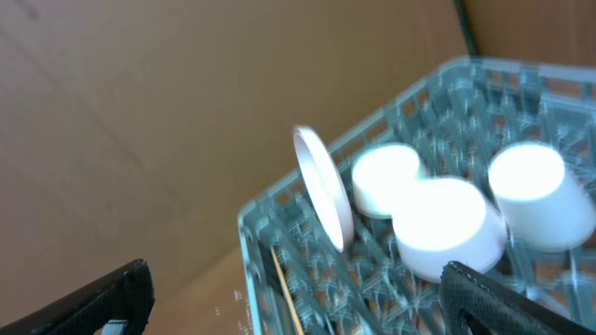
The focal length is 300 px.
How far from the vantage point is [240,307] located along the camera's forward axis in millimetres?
519

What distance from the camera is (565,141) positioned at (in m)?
0.398

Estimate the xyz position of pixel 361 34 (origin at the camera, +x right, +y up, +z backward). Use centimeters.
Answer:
(12.6, 24.9, -57.0)

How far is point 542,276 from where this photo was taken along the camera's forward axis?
0.984ft

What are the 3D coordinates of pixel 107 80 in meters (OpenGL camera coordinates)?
(-0.306, 0.140, -0.488)

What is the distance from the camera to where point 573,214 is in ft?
0.866

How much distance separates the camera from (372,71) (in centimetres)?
60.2

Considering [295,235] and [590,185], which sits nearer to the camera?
[590,185]

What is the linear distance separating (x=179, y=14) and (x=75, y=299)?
51.5 cm

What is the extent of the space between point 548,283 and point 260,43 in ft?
1.675

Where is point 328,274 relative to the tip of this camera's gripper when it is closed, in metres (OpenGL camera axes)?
(0.050, -0.129, -0.359)

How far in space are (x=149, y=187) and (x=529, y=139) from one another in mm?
641

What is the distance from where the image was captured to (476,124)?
19.94 inches

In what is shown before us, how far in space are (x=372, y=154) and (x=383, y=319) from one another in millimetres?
230

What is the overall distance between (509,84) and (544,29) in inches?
6.52

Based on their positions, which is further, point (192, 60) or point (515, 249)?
point (192, 60)

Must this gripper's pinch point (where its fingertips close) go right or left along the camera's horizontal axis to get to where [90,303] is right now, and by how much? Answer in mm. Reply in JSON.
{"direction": "left", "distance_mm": 46}

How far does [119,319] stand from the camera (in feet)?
0.261

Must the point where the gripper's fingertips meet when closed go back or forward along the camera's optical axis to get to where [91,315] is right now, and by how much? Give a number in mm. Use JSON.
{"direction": "back", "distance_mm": 27}

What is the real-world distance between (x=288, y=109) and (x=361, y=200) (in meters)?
0.248

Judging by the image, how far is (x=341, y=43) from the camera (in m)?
0.566

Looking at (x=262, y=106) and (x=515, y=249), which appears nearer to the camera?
(x=515, y=249)

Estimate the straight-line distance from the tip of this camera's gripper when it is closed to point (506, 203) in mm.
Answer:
265

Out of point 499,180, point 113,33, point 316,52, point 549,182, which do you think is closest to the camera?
point 549,182

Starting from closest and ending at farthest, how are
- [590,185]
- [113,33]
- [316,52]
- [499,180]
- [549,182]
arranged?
[549,182], [499,180], [590,185], [113,33], [316,52]

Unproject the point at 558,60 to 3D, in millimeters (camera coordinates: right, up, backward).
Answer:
(466, 187, -530)

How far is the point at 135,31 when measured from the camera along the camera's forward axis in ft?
1.554
